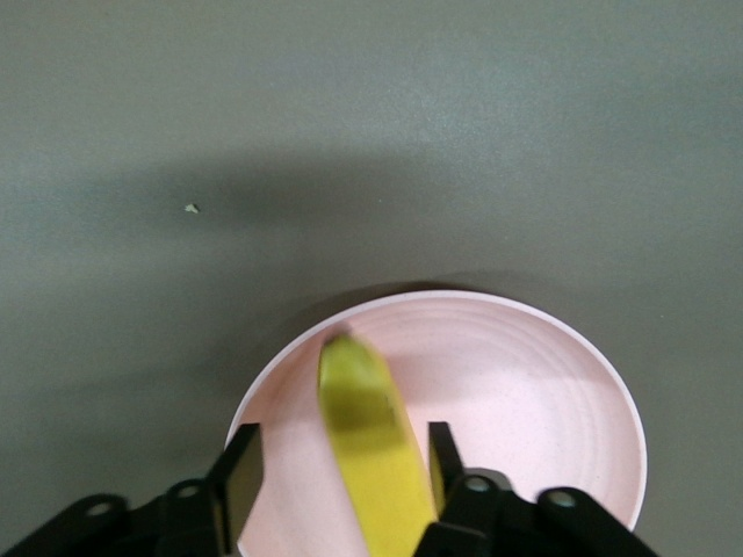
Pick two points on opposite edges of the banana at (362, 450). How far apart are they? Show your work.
Actual size ≈ 3.4 cm
Endpoints: (336, 460), (412, 432)
Apparent size = √((412 − 336)² + (460 − 432)²) = 81 px
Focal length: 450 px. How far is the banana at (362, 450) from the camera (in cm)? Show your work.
Depth = focal length × actual size / apparent size = 450 × 3.4 / 81 = 18.9 cm
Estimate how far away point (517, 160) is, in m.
0.195
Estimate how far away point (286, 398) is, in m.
0.207
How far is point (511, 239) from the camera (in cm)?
20.3
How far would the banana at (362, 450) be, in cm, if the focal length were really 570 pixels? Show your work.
Depth = focal length × actual size / apparent size = 570 × 3.4 / 81 = 23.9 cm
